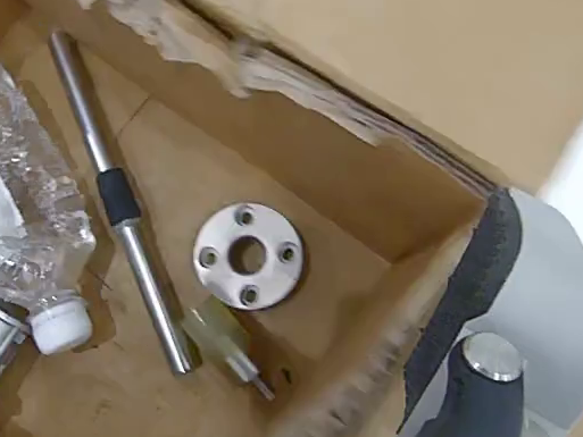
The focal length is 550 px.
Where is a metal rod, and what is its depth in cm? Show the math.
Location: (119, 209)
Edges: (56, 32), (182, 374)
Size in pixels = sqrt((182 - 56)**2 + (374 - 32)**2) = 364 px
Physical size ~ 21.8 cm
Distance = focal length * physical size / size in pixels = 550 * 21.8 / 364 = 32.9 cm
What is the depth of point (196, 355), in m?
0.292
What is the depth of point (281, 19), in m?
0.171
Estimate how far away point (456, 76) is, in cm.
15.7
